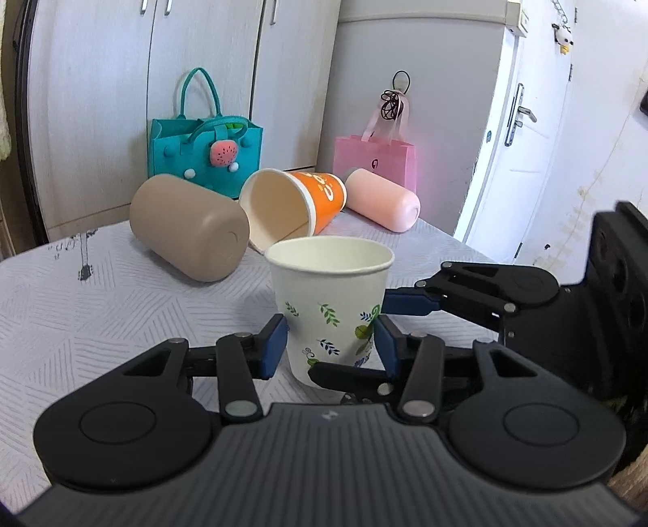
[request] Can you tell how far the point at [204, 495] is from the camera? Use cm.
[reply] 3.5 cm
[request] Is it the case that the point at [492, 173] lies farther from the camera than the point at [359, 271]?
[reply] yes
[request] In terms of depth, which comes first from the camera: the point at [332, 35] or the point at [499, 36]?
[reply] the point at [499, 36]
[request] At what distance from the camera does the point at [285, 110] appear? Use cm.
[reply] 101.7 cm
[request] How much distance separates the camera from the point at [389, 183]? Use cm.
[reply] 40.4 cm
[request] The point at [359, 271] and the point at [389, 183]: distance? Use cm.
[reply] 30.2 cm
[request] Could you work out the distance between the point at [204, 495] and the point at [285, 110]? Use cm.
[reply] 113.7 cm
